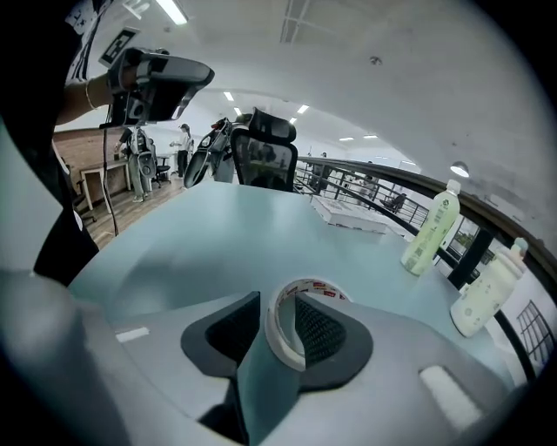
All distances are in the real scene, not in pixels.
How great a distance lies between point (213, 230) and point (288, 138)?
849mm

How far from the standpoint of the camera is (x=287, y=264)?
19.6cm

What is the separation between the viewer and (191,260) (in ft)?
0.527

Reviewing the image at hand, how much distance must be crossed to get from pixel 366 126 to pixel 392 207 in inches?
122.50

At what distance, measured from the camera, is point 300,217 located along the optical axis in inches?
14.53

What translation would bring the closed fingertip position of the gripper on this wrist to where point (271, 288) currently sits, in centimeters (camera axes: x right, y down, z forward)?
(0.1, 2.6, 4.6)

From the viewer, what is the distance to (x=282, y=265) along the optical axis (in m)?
0.192

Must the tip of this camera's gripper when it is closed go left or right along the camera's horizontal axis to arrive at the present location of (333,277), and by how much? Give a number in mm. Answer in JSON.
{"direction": "right", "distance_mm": 94}

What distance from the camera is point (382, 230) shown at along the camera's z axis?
39.1 centimetres

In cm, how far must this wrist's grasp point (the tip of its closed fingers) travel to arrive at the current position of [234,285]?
6.2

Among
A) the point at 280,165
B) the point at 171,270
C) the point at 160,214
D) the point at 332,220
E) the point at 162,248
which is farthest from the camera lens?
the point at 280,165

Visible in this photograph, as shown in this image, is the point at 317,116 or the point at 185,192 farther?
the point at 317,116

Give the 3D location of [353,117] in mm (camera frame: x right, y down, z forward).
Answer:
(1805, -2526, 2318)

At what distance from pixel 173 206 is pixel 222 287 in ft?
0.909

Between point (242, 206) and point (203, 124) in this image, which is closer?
point (242, 206)

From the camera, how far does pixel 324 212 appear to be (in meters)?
0.391

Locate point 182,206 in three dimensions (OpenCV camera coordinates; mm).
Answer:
(-240, -45, 292)

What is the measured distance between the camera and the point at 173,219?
0.767 feet

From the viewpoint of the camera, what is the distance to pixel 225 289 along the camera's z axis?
0.451ft

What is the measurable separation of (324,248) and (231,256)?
17.4 cm

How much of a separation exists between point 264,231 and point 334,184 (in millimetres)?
1132

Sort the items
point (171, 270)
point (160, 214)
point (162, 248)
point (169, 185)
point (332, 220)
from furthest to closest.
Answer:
1. point (169, 185)
2. point (332, 220)
3. point (160, 214)
4. point (162, 248)
5. point (171, 270)

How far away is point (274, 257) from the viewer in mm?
205

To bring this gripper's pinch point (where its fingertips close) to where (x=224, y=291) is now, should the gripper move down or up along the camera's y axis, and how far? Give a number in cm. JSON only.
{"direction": "down", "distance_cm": 2.3}

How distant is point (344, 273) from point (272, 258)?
12.0 cm

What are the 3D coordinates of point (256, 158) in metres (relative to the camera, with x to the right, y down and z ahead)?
(-0.125, -0.397, 0.742)

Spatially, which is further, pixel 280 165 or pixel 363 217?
pixel 280 165
